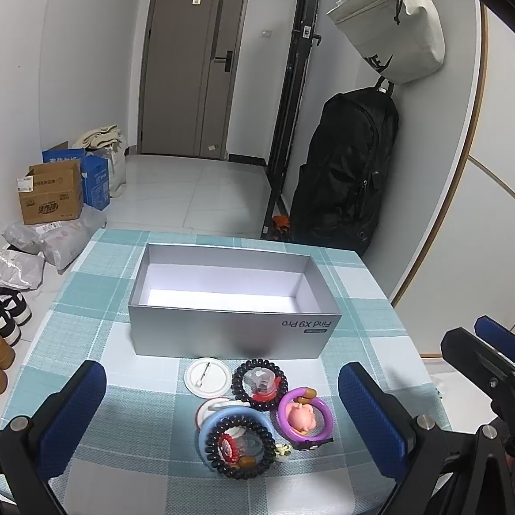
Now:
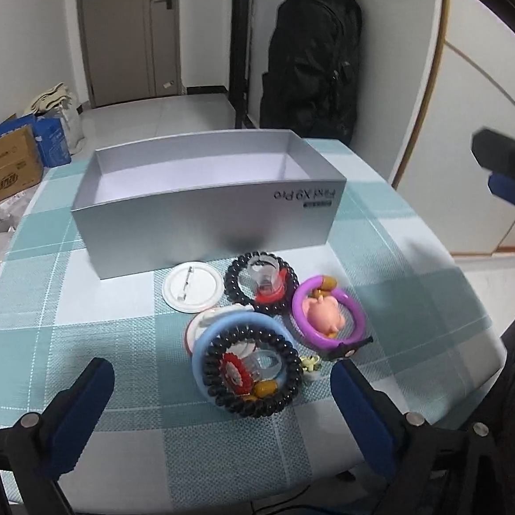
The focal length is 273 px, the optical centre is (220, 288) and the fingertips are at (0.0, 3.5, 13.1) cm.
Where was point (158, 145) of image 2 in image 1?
[198, 251]
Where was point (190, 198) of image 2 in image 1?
[218, 316]
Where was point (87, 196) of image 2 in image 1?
[139, 288]
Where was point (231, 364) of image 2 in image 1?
[226, 441]
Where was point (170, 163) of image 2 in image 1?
[205, 267]
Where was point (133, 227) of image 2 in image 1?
[173, 326]
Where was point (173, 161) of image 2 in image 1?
[208, 266]
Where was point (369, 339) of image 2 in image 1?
[330, 440]
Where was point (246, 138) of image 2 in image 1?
[271, 258]
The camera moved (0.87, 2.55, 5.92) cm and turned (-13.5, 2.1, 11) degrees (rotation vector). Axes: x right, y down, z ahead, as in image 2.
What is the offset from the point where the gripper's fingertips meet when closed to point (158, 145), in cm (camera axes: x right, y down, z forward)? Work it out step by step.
In image 1: (198, 251)
Lens distortion: too large to triangulate
Depth by eye ≈ 20.7 cm
Right of the camera ≈ -5.4 cm
Down from the camera ≈ -12.3 cm
Offset = (right, down, depth) − fingertips = (-5.4, -12.3, 20.7) − (0.0, 3.5, 13.1) = (-5.4, -15.8, 7.6) cm
Is that point where the fingertips would close? no
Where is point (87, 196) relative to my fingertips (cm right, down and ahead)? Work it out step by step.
In image 1: (139, 288)
Lens distortion: too large to triangulate
Depth by eye ≈ 16.9 cm
Right of the camera ≈ -9.4 cm
Down from the camera ≈ -6.5 cm
Offset = (right, down, depth) − fingertips = (-9.4, -6.5, 16.9) − (0.0, 3.5, 13.1) = (-9.4, -10.0, 3.8) cm
Is that point where the fingertips would close? no
